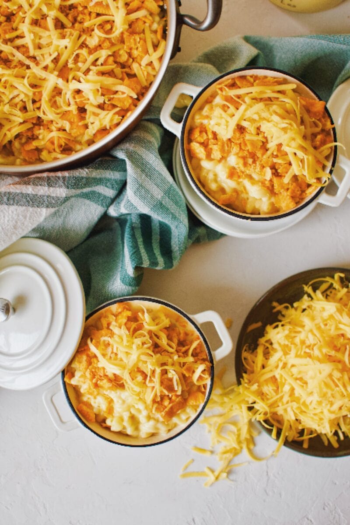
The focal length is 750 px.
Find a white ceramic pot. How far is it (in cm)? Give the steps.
Position in the image: (120, 436)
Edges: (60, 430), (222, 321)
Apparent size = √((222 − 60)² + (430 − 321)²) = 195 px
True size ≈ 13.2 cm
Distance from the camera = focal length × true size / apparent size = 750 × 13.2 / 195 = 50.8 cm
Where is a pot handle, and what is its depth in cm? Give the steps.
Position in the image: (171, 104)
Edges: (166, 128), (186, 83)
Apparent size = √((186 − 166)² + (128 − 83)²) = 49 px
True size ≈ 3.2 cm
Distance from the camera = focal length × true size / apparent size = 750 × 3.2 / 49 = 49.0 cm
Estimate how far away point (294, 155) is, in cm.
46.6
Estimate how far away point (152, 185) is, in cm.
51.2
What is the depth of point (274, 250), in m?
0.561
